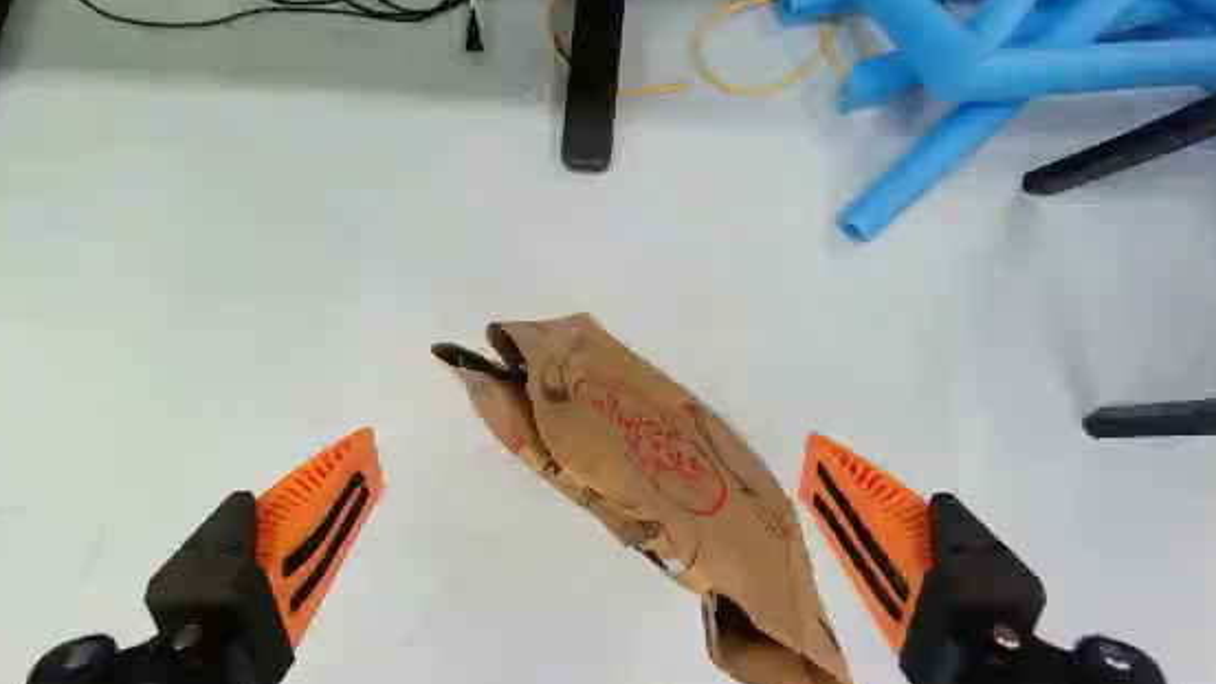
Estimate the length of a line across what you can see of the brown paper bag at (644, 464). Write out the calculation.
Actual size ≈ 35.2 cm
Opposite edges: (507, 323), (847, 673)
Size in the image = √((847 - 507)² + (673 - 323)²) = 488 px
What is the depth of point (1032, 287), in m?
0.74
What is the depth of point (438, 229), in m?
0.71
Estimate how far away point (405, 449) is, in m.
0.68
